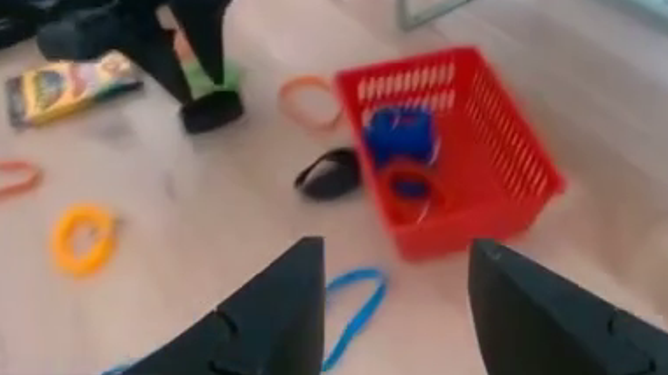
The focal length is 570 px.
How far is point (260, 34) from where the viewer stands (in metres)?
0.559

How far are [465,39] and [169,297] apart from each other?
34.8cm

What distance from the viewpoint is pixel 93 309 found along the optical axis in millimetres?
375

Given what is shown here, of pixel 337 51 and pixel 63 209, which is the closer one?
pixel 63 209

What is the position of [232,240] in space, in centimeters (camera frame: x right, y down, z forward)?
(-7.0, 3.7, 40.0)

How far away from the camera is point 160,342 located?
1.166ft

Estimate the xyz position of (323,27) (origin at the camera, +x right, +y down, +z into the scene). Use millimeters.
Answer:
(-10, -159, 560)

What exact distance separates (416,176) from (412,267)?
68 millimetres

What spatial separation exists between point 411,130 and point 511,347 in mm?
324

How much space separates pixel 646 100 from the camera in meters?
0.453

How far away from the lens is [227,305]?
7.6 centimetres

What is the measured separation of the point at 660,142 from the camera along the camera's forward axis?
0.422 metres

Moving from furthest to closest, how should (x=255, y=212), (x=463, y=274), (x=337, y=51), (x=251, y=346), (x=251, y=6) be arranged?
(x=251, y=6), (x=337, y=51), (x=255, y=212), (x=463, y=274), (x=251, y=346)

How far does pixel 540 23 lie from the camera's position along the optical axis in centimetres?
53.2

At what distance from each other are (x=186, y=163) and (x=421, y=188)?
0.186 metres

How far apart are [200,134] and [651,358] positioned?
43.9 centimetres

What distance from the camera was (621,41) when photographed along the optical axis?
0.505 m

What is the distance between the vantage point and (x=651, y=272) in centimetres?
35.5

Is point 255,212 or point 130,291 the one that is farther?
point 255,212

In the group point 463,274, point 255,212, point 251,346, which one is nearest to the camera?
point 251,346

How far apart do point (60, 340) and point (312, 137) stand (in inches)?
8.93

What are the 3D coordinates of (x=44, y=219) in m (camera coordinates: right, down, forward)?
(-0.214, 0.024, 0.428)

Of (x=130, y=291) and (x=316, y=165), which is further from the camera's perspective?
(x=316, y=165)
